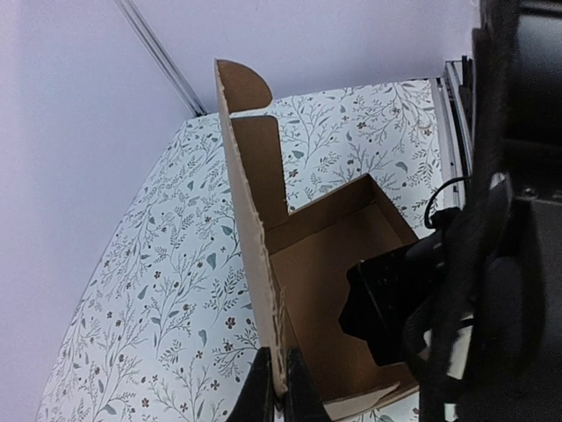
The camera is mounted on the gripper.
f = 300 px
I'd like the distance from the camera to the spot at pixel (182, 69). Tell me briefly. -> Estimated at 809 mm.
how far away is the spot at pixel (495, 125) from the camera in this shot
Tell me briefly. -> It's about 85 mm away.
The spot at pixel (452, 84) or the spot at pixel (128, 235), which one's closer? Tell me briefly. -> The nearer one is the spot at pixel (452, 84).
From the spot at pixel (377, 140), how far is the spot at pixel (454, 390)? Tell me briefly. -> Roughly 481 mm.
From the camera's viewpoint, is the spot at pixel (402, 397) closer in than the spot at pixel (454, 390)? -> no
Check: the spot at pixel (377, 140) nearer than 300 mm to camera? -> no
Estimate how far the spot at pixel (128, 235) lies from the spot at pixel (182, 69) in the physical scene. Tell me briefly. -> Approximately 510 mm.
